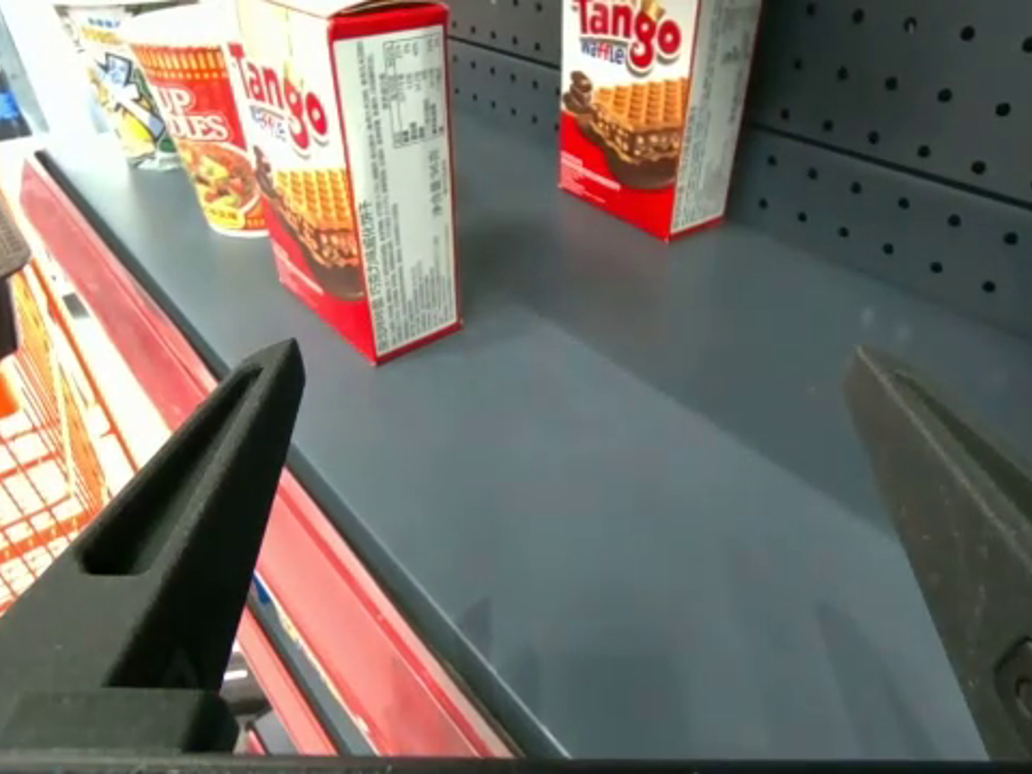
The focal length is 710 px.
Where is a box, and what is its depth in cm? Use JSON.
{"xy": [656, 52], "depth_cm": 32.3}
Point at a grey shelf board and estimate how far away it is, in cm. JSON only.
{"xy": [585, 474], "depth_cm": 24.1}
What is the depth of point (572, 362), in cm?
28.7
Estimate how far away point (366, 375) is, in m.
0.280
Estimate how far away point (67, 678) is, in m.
0.063
